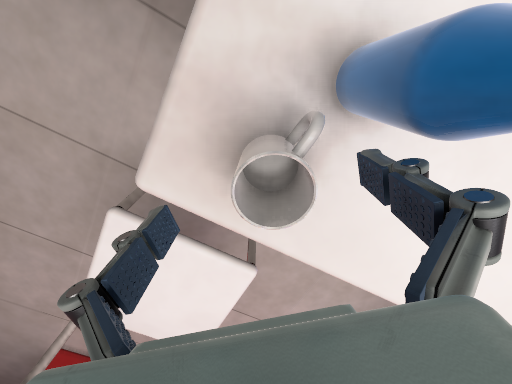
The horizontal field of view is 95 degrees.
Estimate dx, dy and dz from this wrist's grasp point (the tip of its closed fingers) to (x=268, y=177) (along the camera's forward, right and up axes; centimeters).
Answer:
(8.7, 1.0, 1.8)

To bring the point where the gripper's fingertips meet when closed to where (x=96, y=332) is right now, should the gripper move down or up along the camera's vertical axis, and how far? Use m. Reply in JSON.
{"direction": "down", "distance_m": 0.047}

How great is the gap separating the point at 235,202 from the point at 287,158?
8.7 cm

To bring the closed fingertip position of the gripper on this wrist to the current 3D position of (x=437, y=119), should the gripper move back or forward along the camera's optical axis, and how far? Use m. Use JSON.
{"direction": "back", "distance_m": 0.062}

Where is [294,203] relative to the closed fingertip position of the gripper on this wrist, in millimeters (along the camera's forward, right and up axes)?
(51, 33, -9)

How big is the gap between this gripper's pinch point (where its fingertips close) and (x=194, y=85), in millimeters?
133

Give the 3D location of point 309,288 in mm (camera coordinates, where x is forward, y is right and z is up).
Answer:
(1340, 306, -552)

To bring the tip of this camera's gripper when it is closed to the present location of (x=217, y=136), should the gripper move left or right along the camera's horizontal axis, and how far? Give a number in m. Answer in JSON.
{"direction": "left", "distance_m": 0.044}

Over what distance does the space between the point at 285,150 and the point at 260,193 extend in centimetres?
8.5

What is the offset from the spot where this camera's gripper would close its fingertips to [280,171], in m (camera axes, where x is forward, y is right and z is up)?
(0.083, 0.023, 0.024)

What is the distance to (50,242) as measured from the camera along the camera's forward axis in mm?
1225

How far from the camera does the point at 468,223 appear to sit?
0.077 meters

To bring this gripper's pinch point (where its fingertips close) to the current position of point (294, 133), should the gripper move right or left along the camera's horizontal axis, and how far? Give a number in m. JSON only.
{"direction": "right", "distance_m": 0.032}

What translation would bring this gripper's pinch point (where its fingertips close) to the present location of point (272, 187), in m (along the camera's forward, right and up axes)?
(0.092, 0.015, 0.007)

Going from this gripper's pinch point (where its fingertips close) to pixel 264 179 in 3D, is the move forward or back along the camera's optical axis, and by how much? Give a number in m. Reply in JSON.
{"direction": "forward", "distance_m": 0.088}

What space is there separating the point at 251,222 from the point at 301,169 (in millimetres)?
78

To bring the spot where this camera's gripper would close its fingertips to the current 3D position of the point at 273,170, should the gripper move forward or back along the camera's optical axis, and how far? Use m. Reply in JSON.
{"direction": "forward", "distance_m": 0.083}

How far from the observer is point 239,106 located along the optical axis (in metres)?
0.232

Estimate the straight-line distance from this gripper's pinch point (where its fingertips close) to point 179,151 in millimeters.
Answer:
127

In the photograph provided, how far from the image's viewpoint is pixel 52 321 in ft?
4.882
